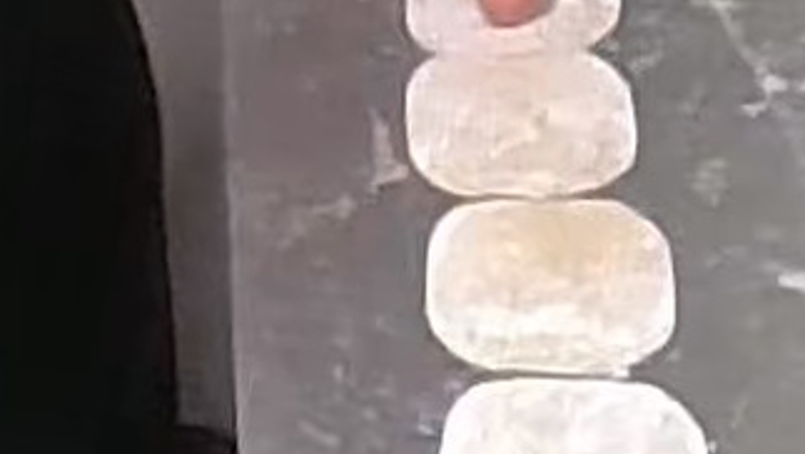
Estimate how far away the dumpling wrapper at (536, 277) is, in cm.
65.5
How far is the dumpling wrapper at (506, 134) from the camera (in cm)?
70.9
